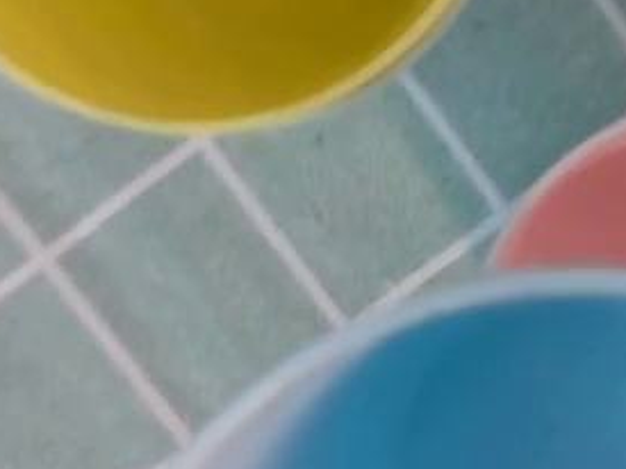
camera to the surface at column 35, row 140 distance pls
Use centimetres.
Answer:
I'd say 26.7 centimetres.
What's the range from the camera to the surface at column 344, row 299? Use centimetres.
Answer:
26.5 centimetres or so.
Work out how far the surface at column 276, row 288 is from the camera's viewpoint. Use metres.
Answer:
Its depth is about 0.266 metres.
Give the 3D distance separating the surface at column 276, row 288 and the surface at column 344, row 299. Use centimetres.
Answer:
Roughly 1.3 centimetres.
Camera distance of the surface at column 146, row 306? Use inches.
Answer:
That's 10.6 inches.
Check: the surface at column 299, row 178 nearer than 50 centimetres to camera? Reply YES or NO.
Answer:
YES
